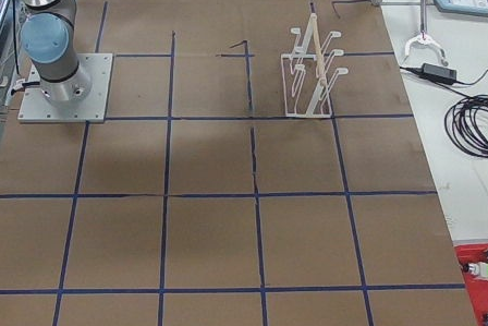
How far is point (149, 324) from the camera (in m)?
0.91
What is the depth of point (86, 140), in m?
1.15
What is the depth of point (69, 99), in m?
1.18
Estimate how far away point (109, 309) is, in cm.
93.0
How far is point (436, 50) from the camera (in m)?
1.39
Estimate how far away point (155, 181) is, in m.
1.08
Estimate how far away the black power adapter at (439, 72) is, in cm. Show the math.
Actual size ≈ 11.1 cm
Opposite edges: (422, 69), (456, 76)
Apparent size = sqrt((456 - 422)^2 + (76 - 69)^2) = 35 px
Focal length ≈ 400 px
Distance from the camera = focal length * actual size / apparent size = 400 * 11.1 / 35 = 126.9 cm
